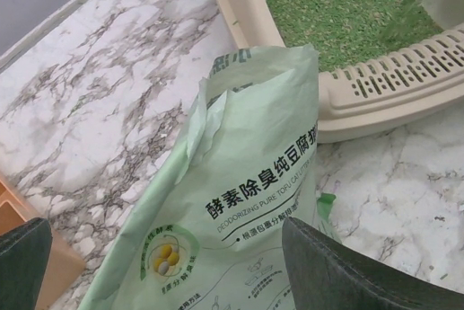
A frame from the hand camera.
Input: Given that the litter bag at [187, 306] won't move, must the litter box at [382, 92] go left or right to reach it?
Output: Left.
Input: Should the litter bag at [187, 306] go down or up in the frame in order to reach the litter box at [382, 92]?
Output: Up.
